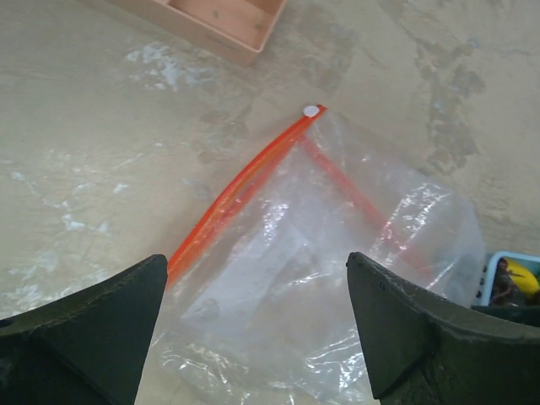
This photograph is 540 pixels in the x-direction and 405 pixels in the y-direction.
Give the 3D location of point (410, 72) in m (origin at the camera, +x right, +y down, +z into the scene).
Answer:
(0.165, -0.162, 0.395)

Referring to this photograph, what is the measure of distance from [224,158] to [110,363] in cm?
24.5

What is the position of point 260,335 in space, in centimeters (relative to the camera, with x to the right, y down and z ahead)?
(-1.5, 13.8, 34.7)

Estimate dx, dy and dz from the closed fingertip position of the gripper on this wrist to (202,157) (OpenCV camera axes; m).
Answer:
(-0.060, -0.071, 0.166)

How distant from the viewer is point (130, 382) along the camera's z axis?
4.23 inches

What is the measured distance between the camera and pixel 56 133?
270 mm

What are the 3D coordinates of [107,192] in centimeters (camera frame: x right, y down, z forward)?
(-14.7, -1.1, 28.7)

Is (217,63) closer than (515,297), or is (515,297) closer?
(217,63)

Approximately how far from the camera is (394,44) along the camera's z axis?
1.261 feet

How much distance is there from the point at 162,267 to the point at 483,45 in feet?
1.661

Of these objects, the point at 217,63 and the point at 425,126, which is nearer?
the point at 217,63

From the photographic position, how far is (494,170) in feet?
1.513

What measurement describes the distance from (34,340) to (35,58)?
284mm

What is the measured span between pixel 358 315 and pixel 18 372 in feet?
0.358

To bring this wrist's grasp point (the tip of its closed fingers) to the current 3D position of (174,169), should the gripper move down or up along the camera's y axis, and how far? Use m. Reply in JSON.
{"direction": "up", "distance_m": 0.059}

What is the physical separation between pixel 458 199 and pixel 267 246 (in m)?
0.277

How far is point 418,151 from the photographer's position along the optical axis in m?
0.408

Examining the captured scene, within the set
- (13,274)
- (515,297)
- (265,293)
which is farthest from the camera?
(515,297)

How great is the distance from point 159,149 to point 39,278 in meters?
0.148

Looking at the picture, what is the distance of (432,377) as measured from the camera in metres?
0.072

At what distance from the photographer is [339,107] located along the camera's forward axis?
14.32 inches

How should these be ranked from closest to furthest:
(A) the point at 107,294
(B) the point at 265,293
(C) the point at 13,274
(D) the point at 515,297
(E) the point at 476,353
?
(E) the point at 476,353, (A) the point at 107,294, (C) the point at 13,274, (B) the point at 265,293, (D) the point at 515,297

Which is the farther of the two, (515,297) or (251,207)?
(515,297)

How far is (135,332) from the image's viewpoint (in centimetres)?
11.1

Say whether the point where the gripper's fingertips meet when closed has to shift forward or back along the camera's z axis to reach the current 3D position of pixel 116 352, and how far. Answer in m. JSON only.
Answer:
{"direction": "back", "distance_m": 0.051}

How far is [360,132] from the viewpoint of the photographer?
0.376 metres

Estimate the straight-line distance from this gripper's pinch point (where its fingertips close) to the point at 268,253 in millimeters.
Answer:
198
